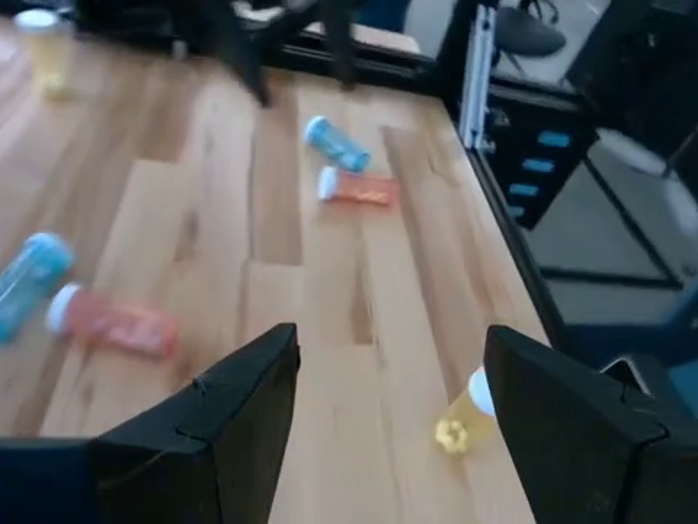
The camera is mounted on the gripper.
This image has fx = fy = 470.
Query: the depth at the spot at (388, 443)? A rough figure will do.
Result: 26 centimetres.
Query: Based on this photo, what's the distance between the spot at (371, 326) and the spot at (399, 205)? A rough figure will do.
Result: 14 centimetres.
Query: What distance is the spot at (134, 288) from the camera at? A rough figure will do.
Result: 29 centimetres.
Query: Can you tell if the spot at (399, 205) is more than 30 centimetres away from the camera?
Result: Yes.
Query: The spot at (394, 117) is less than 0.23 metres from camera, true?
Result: No.
